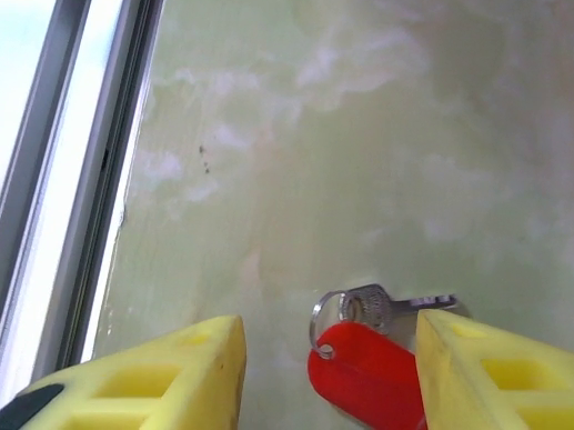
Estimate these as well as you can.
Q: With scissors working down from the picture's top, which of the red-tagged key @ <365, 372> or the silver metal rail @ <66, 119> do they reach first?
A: The silver metal rail.
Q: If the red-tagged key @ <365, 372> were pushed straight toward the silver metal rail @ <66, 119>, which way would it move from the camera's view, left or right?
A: Left.
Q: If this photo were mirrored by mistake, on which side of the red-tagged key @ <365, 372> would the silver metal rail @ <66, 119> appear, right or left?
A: Right.
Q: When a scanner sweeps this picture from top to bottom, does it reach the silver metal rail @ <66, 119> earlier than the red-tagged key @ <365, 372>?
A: Yes.
